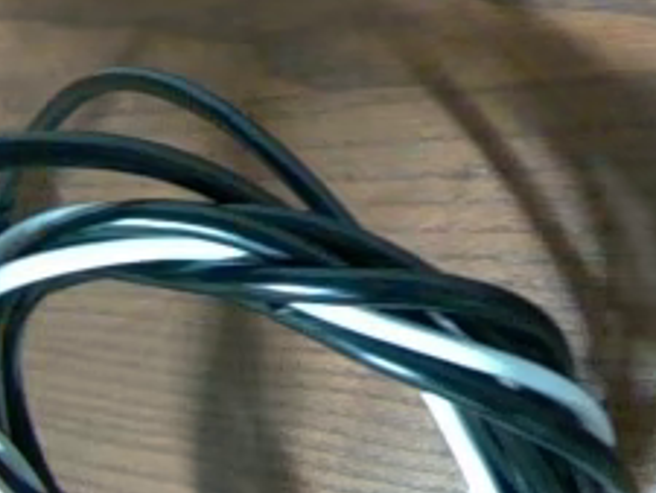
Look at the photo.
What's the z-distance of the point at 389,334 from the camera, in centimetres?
About 11.2 cm.

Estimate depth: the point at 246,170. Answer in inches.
It's 7.8 in away.

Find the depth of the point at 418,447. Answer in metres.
The depth is 0.171 m.

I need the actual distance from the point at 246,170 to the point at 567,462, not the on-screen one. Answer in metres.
Roughly 0.100 m in a straight line.

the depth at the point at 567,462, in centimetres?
The depth is 12.1 cm.

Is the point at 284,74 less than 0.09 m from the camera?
no

